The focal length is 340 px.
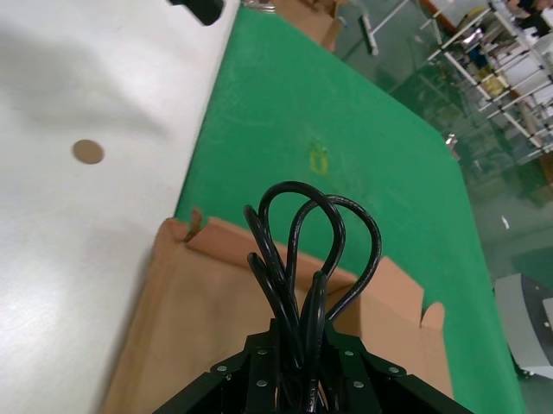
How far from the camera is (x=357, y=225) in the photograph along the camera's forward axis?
0.484 meters

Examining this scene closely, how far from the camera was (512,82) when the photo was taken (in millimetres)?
3982

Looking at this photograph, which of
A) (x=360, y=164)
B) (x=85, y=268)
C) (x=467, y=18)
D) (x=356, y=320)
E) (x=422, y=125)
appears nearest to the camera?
(x=85, y=268)

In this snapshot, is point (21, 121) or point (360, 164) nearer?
point (21, 121)

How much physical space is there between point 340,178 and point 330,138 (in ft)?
0.240

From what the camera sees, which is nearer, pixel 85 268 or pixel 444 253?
pixel 85 268

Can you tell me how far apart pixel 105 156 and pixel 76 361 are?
180mm

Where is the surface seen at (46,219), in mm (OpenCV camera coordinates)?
(-186, 8, 269)

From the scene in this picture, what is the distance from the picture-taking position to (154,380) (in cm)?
25.6

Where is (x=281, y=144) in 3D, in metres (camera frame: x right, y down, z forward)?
(0.004, -0.089, 0.465)

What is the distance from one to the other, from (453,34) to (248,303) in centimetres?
519.7

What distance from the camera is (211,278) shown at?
31.8 cm

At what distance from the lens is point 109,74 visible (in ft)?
1.186

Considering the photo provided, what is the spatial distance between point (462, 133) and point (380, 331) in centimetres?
380.4

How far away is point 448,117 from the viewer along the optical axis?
352.3 centimetres

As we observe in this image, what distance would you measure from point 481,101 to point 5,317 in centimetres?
507.5

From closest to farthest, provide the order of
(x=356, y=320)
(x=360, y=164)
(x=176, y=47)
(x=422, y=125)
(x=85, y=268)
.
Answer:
1. (x=85, y=268)
2. (x=356, y=320)
3. (x=176, y=47)
4. (x=360, y=164)
5. (x=422, y=125)

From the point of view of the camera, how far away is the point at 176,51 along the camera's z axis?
0.436 meters

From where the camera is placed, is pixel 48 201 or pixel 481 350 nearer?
pixel 48 201

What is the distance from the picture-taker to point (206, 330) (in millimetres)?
296

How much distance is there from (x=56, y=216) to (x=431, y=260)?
1.729ft

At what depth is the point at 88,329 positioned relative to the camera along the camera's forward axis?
0.253 meters

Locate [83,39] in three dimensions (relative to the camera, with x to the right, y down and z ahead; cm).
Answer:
(-21.1, -18.4, 36.2)
